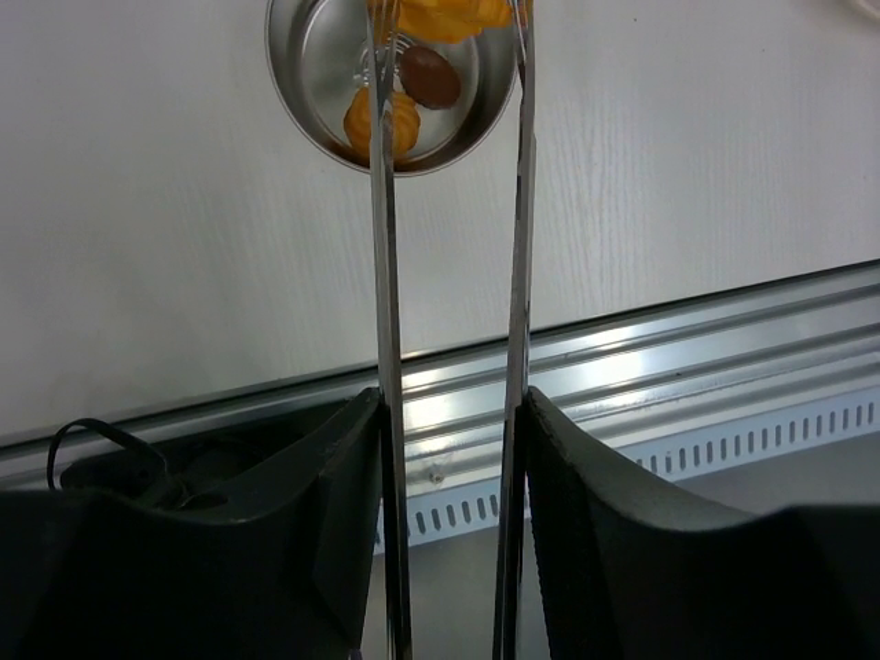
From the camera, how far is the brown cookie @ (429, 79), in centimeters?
~28.4cm
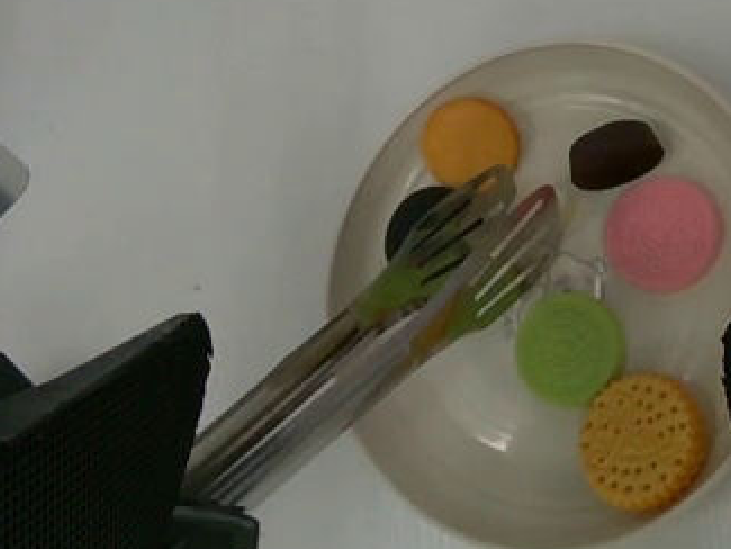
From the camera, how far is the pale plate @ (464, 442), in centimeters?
~36.0cm
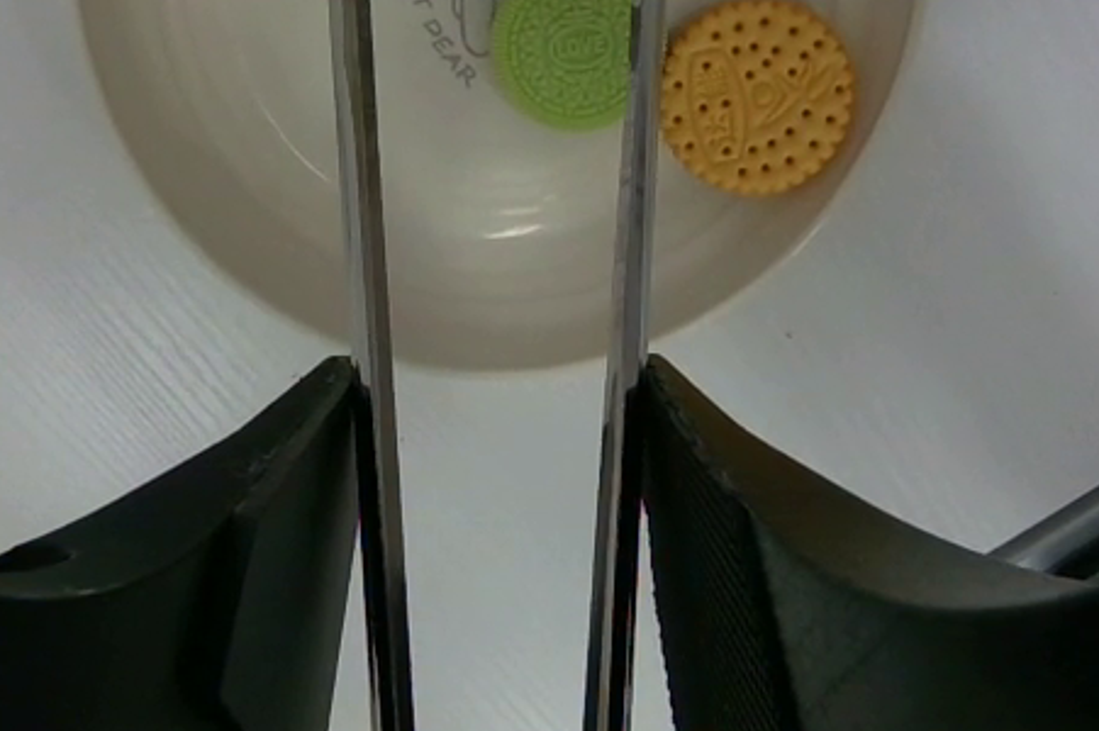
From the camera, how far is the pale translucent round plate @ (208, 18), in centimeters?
~23.5cm
